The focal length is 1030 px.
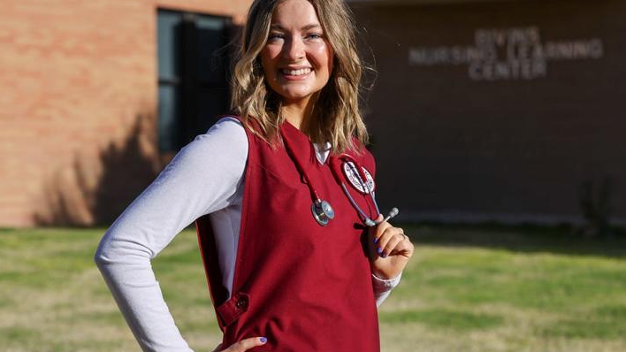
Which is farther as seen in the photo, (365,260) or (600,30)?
(600,30)

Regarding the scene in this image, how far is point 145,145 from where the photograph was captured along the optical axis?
19256 mm

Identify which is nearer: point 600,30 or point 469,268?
point 469,268

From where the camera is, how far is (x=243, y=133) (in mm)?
2259

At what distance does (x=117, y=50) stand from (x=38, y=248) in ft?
17.3

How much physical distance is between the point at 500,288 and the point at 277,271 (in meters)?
8.68

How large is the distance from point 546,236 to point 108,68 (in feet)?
26.8

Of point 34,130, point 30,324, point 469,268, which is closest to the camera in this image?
point 30,324

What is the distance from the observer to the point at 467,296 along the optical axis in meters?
10.1

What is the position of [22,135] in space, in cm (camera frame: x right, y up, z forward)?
(-483, 67, 1731)

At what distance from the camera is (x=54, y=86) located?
58.1 ft

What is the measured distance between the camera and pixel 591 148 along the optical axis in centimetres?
1822

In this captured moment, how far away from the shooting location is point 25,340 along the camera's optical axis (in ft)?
26.5

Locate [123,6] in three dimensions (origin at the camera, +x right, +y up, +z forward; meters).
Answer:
(-3.38, 3.02, 18.53)

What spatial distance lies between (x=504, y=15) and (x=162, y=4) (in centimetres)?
632

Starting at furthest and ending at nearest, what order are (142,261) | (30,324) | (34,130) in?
1. (34,130)
2. (30,324)
3. (142,261)

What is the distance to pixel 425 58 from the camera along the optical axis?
19923 mm

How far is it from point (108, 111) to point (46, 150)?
1.43 meters

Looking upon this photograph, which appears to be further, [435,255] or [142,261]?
[435,255]

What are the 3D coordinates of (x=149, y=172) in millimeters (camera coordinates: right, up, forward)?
(-3053, 74, 19424)

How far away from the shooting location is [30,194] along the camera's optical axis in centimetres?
1754

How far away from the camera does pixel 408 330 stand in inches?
332

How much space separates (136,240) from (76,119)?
16437 millimetres
